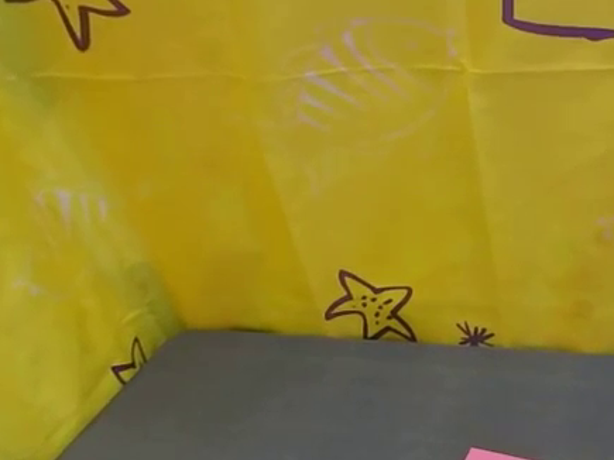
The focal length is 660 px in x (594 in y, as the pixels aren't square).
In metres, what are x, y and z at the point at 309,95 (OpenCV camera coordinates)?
(0.006, -0.118, 0.574)

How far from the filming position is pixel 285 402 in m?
0.633

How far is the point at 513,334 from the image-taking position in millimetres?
638

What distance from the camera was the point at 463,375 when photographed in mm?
616

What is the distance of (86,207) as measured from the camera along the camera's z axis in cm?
72.4

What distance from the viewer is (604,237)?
1.756 feet

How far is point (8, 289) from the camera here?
2.001 feet

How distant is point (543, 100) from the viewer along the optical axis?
492 millimetres

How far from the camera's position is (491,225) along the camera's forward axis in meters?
0.575

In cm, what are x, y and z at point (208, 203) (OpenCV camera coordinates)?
(-8.4, -2.4, 67.3)

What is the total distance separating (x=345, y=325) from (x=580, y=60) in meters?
0.387

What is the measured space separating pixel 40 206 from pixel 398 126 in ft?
1.055

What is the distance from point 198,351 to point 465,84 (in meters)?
0.427

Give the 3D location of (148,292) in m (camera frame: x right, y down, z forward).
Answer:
(-0.161, 0.078, 0.790)

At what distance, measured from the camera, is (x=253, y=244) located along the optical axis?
686mm
